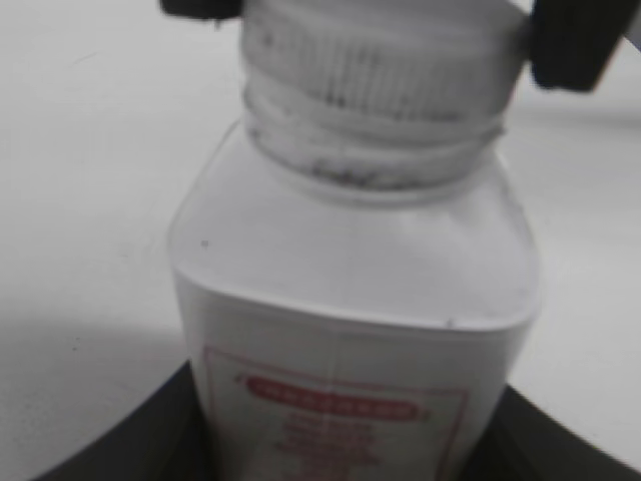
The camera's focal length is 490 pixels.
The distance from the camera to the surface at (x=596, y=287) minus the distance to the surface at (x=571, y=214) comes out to -3.6 cm.
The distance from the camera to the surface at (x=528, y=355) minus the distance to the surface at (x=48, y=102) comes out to -10.8 cm.
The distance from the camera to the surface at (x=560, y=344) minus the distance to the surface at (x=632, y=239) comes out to -4.6 cm.
